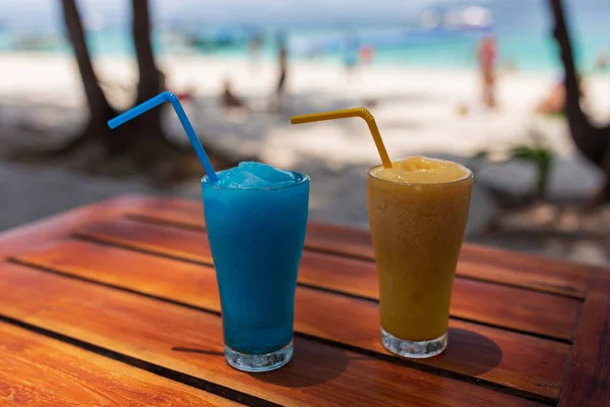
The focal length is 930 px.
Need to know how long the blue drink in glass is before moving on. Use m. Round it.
0.16 meters
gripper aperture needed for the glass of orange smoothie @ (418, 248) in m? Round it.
0.07 meters
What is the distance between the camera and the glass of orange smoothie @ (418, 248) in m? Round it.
0.73 meters
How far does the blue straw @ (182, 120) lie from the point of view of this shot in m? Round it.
0.70 meters
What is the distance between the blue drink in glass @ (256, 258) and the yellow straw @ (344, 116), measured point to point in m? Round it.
0.13 meters
